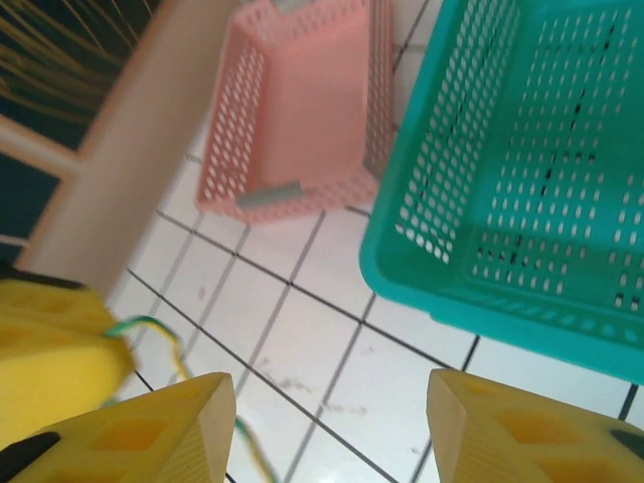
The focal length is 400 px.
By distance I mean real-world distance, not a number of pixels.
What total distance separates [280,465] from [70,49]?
59.6 cm

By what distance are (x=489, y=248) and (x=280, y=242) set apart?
23.0 centimetres

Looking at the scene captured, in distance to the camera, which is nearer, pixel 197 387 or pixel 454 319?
pixel 197 387

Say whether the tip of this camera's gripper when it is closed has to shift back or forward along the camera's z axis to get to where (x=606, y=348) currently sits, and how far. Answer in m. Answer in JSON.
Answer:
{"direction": "forward", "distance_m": 0.093}

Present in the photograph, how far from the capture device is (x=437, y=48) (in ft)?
0.976

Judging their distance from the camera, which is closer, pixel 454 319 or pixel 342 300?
pixel 454 319

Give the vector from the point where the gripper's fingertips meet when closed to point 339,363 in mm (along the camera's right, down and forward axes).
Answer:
(15, 76, 280)

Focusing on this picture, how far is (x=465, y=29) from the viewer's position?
0.315m

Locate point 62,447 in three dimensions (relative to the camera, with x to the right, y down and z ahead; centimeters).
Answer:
(-4.0, 3.1, 6.1)

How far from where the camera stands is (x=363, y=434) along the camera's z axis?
0.339 m

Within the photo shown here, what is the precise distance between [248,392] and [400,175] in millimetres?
280

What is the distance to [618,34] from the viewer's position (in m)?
0.330

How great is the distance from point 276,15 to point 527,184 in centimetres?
38.6

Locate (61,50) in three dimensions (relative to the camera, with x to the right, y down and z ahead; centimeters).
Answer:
(-35.7, -26.7, 54.0)

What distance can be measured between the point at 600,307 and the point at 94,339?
12.16 inches

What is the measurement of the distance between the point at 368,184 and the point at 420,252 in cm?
9.6

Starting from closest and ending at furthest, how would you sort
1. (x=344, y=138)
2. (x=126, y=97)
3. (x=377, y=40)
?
1. (x=377, y=40)
2. (x=344, y=138)
3. (x=126, y=97)

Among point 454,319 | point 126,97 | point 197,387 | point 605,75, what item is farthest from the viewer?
point 126,97

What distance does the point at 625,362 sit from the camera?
180 millimetres

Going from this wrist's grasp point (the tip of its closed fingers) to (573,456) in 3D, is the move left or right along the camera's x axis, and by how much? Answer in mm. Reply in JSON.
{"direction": "right", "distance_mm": 34}

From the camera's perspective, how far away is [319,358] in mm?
386

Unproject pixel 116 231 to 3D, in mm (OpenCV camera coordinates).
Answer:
(-340, -23, 655)

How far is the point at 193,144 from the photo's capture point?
63.2cm

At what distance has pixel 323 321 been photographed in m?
0.397

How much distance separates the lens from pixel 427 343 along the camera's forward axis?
336 millimetres

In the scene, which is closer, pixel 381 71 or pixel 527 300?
pixel 527 300

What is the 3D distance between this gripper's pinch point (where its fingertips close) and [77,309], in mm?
85
